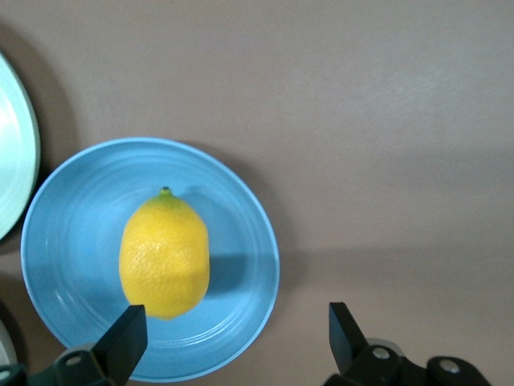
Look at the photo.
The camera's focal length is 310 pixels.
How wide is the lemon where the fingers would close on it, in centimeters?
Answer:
Approximately 7.2cm.
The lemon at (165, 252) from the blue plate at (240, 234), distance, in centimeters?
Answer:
Approximately 6.4cm.
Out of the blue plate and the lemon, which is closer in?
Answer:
The lemon.
